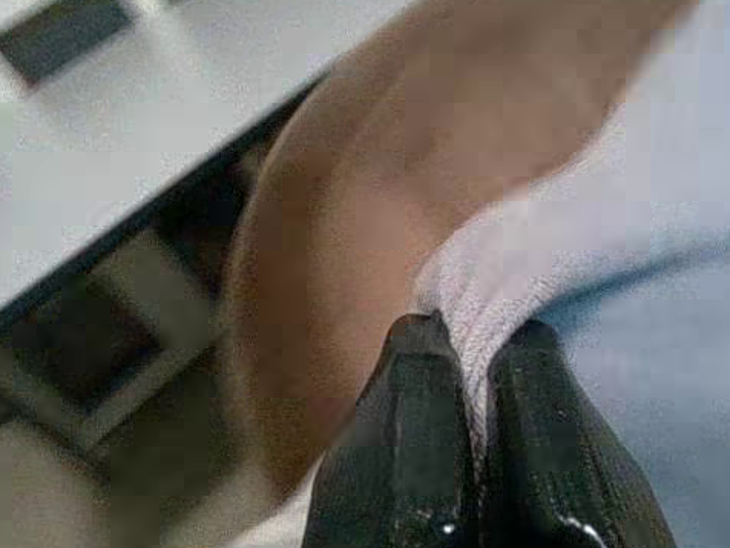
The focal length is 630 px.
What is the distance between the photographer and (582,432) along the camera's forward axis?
2.57 inches

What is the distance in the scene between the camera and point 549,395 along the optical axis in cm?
6.9

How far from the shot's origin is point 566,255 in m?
0.09

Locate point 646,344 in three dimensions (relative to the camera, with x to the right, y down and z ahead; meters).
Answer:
(0.043, 0.011, 0.093)

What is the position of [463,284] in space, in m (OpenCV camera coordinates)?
(0.014, 0.002, 0.089)

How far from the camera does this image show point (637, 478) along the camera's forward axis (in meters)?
0.06

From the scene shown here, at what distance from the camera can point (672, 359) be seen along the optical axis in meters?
0.09

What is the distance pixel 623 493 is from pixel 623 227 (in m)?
0.05

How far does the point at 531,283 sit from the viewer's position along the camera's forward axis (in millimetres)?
87

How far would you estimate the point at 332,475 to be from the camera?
0.07 m

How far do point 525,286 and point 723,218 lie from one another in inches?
1.89

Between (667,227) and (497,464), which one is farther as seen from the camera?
(667,227)

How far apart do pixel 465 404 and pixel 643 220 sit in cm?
5.1

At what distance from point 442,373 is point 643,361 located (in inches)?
1.49

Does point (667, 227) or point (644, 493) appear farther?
point (667, 227)

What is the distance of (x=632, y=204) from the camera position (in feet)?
0.34

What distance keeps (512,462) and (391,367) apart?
18mm

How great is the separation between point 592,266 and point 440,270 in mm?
23

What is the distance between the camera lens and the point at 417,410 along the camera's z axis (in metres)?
0.07

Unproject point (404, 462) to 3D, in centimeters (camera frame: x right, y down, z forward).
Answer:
(0.4, 1.9, 6.3)
